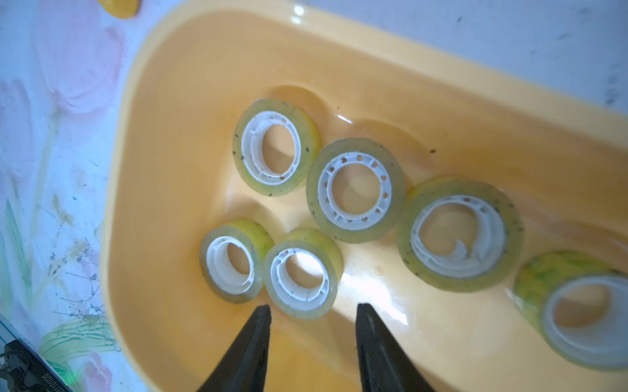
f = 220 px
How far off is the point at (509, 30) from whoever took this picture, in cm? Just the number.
9.5
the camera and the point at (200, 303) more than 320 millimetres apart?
no
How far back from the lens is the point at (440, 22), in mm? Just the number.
102
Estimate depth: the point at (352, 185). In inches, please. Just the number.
4.9
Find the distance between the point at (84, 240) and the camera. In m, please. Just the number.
0.220
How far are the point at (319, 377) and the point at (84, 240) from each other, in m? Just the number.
0.255
